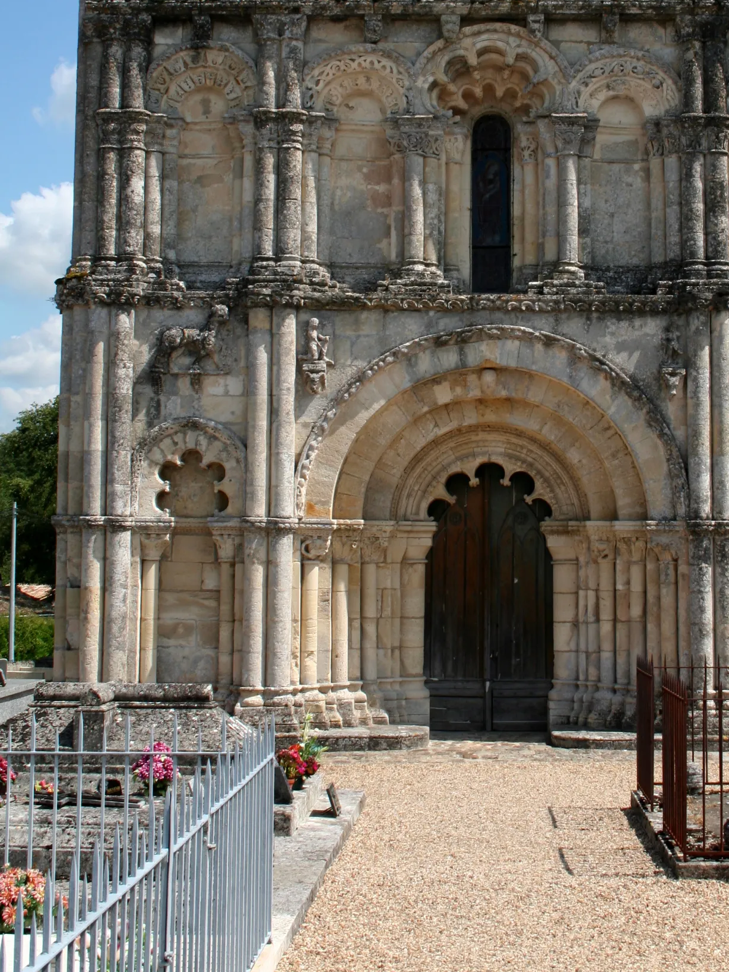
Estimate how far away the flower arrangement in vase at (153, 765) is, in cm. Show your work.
Endpoints: (155, 741), (155, 795)
Actual size: about 37.6 cm
Apparent size = 795 - 741 = 54 px
Focal length: about 1470 px
Depth = focal length * actual size / apparent size = 1470 * 37.6 / 54 = 1023.6 cm
